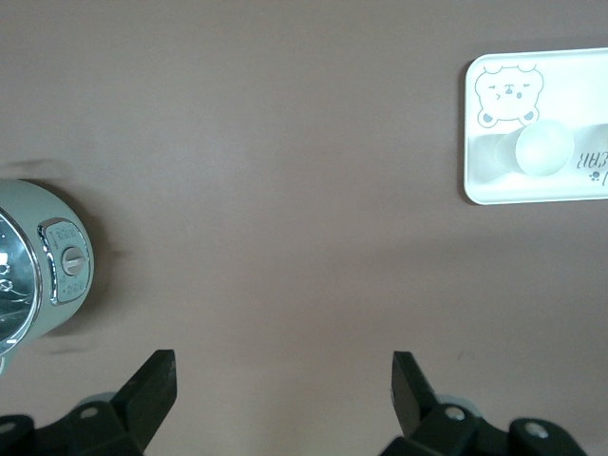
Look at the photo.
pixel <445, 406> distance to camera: 11.2 centimetres.
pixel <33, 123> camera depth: 56.9 centimetres.
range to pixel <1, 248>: 52.8 centimetres.
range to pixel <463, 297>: 60.5 centimetres.
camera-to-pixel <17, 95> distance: 56.3 centimetres.
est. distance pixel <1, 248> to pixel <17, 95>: 23.7 centimetres.
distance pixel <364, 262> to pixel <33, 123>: 56.4 centimetres.
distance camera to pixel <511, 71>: 54.6 centimetres.
